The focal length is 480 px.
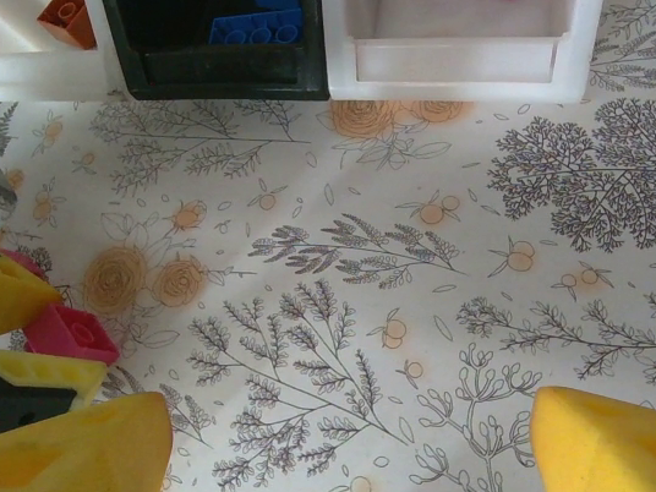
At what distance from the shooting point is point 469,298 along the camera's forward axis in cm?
22.1

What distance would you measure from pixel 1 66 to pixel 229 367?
0.24 m

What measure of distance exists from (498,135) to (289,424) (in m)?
0.18

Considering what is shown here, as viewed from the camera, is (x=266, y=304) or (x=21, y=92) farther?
(x=21, y=92)

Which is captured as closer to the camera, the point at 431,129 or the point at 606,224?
the point at 606,224

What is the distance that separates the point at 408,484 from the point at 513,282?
10.0 cm

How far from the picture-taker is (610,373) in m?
0.20

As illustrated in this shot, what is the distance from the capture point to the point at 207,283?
259mm

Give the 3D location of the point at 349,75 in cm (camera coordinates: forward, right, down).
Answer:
(23.2, 1.1, -8.4)

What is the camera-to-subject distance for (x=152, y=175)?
0.29 m

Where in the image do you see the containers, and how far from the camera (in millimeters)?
(458, 59), 217 millimeters

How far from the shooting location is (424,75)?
0.22m

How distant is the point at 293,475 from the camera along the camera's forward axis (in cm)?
21.6

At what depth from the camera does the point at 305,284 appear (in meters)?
0.24

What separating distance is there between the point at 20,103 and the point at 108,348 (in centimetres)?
20.9

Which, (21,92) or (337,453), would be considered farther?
(21,92)

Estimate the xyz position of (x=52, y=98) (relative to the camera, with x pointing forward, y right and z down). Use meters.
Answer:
(0.297, -0.171, -0.092)

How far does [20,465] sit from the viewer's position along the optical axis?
0.07 m
